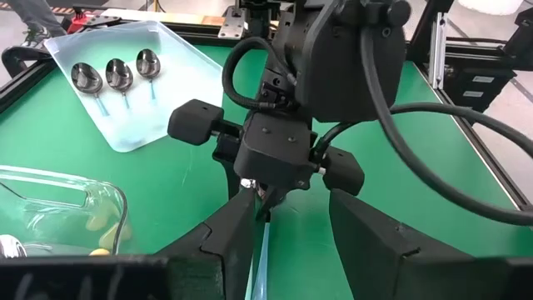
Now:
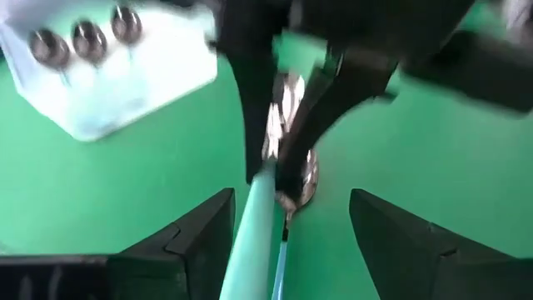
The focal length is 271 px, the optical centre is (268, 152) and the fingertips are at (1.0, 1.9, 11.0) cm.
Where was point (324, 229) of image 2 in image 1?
[293, 219]
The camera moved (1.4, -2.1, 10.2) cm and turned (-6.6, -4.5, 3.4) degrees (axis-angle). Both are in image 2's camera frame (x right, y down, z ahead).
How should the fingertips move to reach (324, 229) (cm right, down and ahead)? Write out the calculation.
Match in image 1: (293, 219)
Lens distortion: small
Without the rotation = (293, 219) rotated by (6.6, 4.5, -3.4) degrees = (317, 185)
Shift in y = 185 - 229 = -44 px
Pixels from centre = 185 - 152 = 33 px
Depth = (focal length * move down - pixels from centre * move ahead) / shift = (271 * (-2.1) - 33 * 10.2) / (-44) = (-569.1 - 336.6) / (-44) = -905.7 / (-44) = 20.6 cm
Right of the camera = (x - centre x) * depth / focal length = (324 - 268) * 20.6 / 271 = 4.3 cm
Down from the camera = (y - centre y) * depth / focal length = (229 - 152) * 20.6 / 271 = 5.9 cm
From the fingertips = (right, down, depth) - fingertips = (4.3, 5.9, 20.6) - (1.0, 1.9, 11.0) = (3.3, 4.0, 9.6) cm
Between the fingers? no
